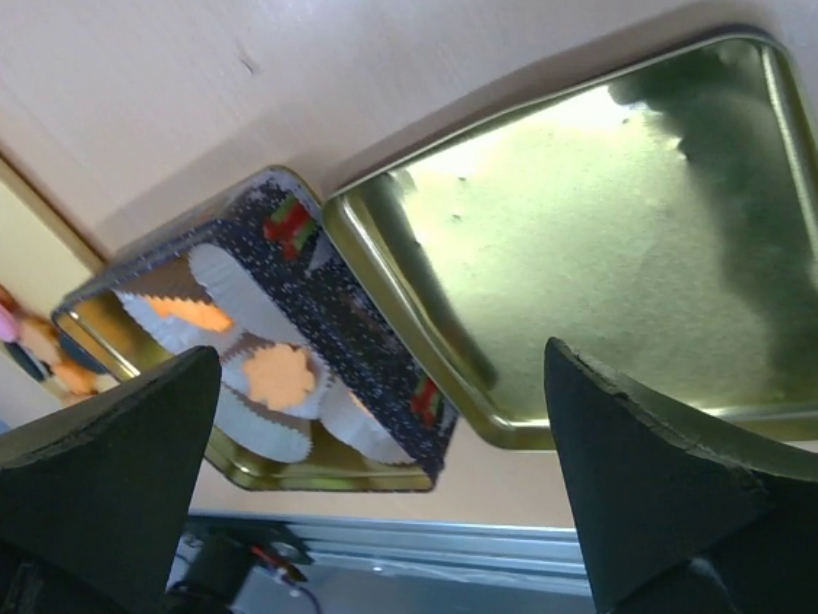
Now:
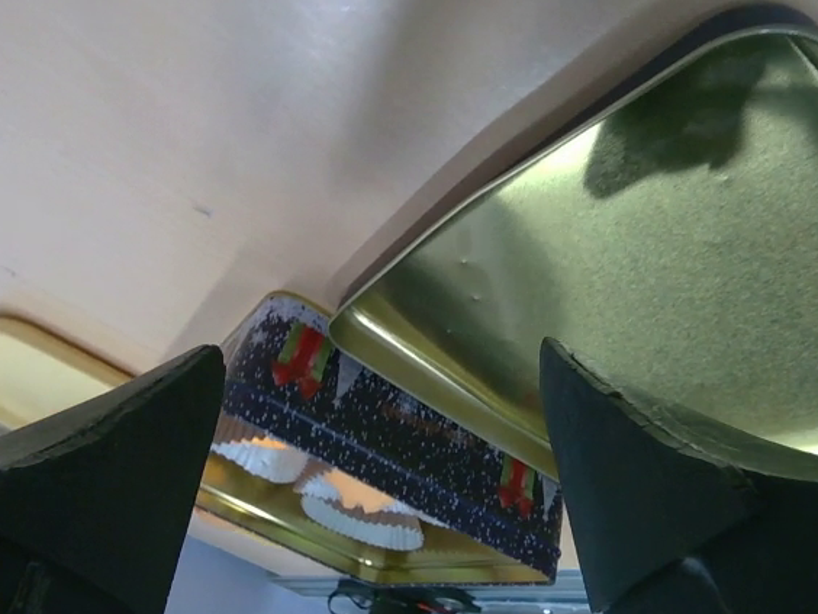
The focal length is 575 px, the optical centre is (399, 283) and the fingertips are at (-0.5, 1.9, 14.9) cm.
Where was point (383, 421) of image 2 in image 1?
[339, 304]
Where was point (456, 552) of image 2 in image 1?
[334, 468]
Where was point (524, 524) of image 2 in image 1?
[424, 432]
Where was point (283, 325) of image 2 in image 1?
[280, 193]
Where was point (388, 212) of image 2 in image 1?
[420, 114]
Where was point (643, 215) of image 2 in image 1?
[613, 171]
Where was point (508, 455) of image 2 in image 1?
[425, 373]
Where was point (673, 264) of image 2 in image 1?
[621, 221]
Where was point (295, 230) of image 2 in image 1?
[328, 107]
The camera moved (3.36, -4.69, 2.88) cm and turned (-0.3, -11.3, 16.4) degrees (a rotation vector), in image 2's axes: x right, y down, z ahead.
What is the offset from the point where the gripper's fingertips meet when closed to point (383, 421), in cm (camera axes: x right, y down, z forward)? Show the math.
In image 1: (339, 304)
Lens distortion: small
Corrected for the turn = (339, 304) rotated by (0.3, 11.3, -16.4) degrees = (459, 301)
Parallax in y = 301 - 421 = -120 px
Pixels from centre = 301 - 283 = 18 px
Depth = (focal length · move down - pixels from centre · move ahead) / parallax = (575 · (-4.69) - 18 · 2.88) / (-120) = (-2696.75 - 51.84) / (-120) = -2748.59 / (-120) = 22.9 cm
Right of the camera = (x - centre x) · depth / focal length = (383 - 399) · 22.9 / 575 = -0.6 cm
Down from the camera = (y - centre y) · depth / focal length = (421 - 283) · 22.9 / 575 = 5.5 cm
From the fingertips = (right, down, depth) - fingertips = (-0.6, 5.5, 22.9) - (-0.5, 1.9, 14.9) = (-0.1, 3.6, 8.0) cm
Is that point where the fingertips would close? no
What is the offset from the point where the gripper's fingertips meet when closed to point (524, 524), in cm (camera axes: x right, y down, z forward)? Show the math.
In image 1: (424, 432)
Lens distortion: small
Corrected for the turn = (424, 432) rotated by (0.3, 11.3, -16.4) degrees = (581, 404)
Parallax in y = 404 - 524 = -120 px
Pixels from centre = 404 - 283 = 121 px
Depth = (focal length · move down - pixels from centre · move ahead) / parallax = (575 · (-4.69) - 121 · 2.88) / (-120) = (-2696.75 - 348.48) / (-120) = -3045.23 / (-120) = 25.4 cm
Right of the camera ≈ 5.6 cm
Down from the camera ≈ 10.8 cm
From the fingertips = (right, down, depth) - fingertips = (5.6, 10.8, 25.4) - (-0.5, 1.9, 14.9) = (6.1, 8.9, 10.5) cm
Is that point where the fingertips would close? no
